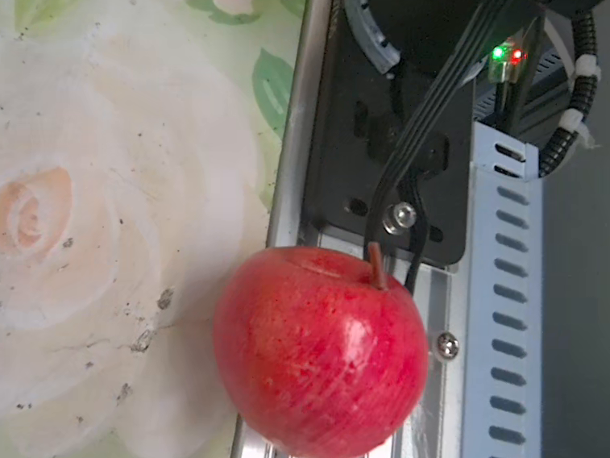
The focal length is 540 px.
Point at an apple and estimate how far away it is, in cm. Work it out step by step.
Position in the image: (318, 323)
Opposite edges: (216, 357), (428, 352)
Apparent size = sqrt((428 - 216)^2 + (357 - 352)^2) = 212 px
True size ≈ 6.3 cm
Depth = focal length * true size / apparent size = 540 * 6.3 / 212 = 16.0 cm
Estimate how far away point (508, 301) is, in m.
0.236
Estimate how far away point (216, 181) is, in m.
0.202
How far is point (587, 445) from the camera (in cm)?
23.3
